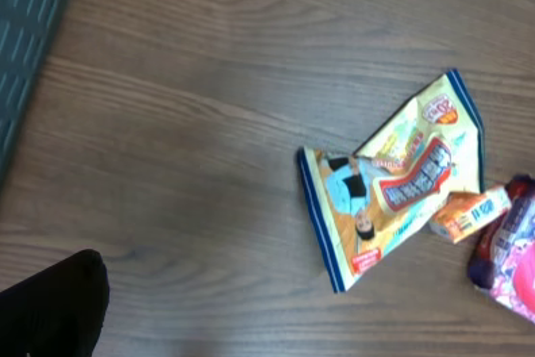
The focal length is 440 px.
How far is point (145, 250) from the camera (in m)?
0.428
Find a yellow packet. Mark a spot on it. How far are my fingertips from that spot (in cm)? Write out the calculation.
Where the fingertips would meet: at (327, 277), depth ≈ 9.5 cm
Yellow packet: at (378, 189), depth ≈ 42.0 cm
Ahead = object depth − fingertip depth = 42.0 − 9.5 = 32.5 cm
Right of the fingertips ≈ 4.6 cm
Down from the fingertips ≈ 3.1 cm
Total distance = √(ahead² + right² + down²) = √(32.5² + 4.6² + 3.1²) = 33.0 cm
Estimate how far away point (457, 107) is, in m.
0.454
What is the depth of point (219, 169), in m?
0.442
